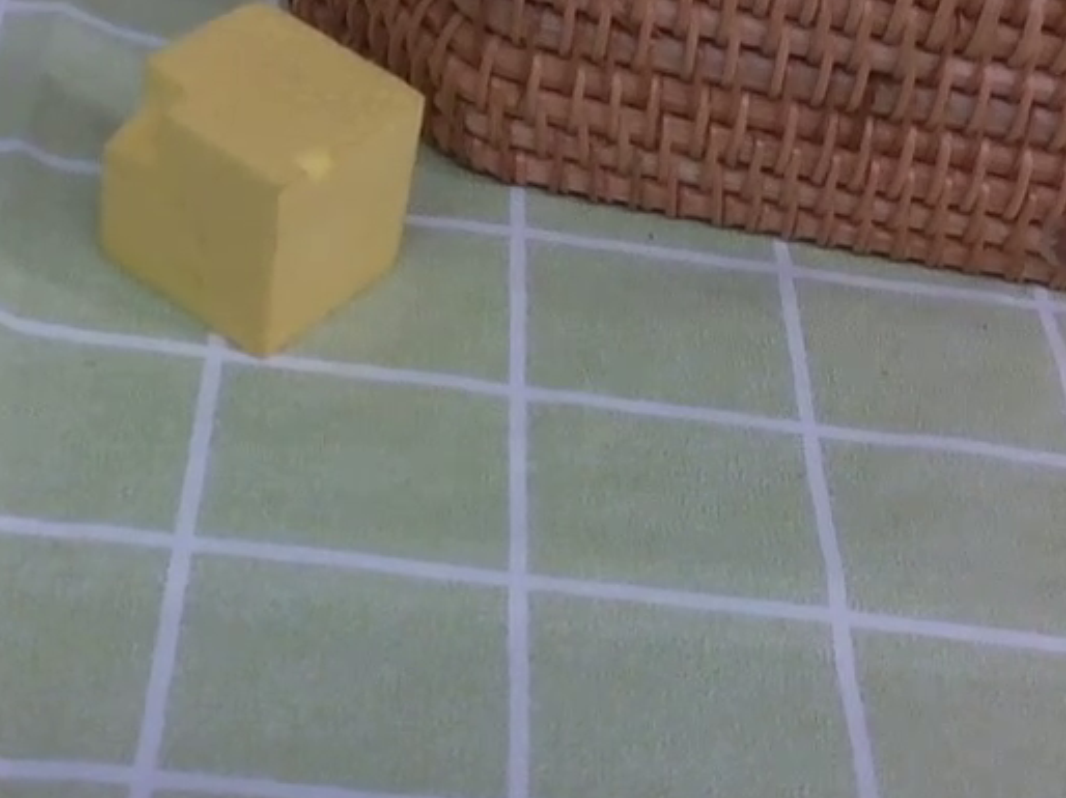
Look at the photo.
A grasp on the yellow cube requires a jaw opening of about 5.0 centimeters.
The yellow cube is at a depth of 27.9 centimeters.
